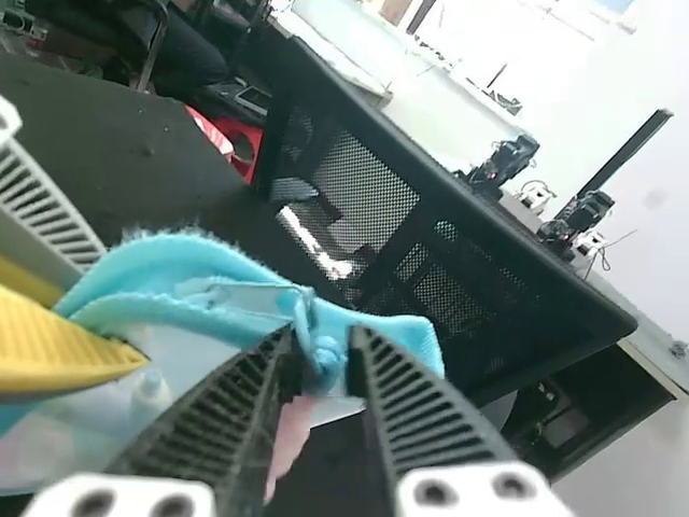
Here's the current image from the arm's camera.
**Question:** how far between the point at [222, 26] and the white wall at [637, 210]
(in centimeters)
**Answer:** It comes to 169 cm.

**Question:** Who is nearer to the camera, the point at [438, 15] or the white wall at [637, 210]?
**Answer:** Looks like the white wall at [637, 210].

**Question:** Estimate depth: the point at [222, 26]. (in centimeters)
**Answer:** It's roughly 193 cm from the lens.

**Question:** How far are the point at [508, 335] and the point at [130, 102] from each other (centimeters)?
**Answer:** Approximately 52 cm.

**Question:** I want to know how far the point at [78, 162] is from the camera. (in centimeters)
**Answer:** That's 46 cm.

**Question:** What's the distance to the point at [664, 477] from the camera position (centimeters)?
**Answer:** Depth: 128 cm.

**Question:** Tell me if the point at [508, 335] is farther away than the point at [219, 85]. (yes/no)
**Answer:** no

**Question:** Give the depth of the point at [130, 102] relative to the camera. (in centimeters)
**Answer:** It's roughly 61 cm from the lens.

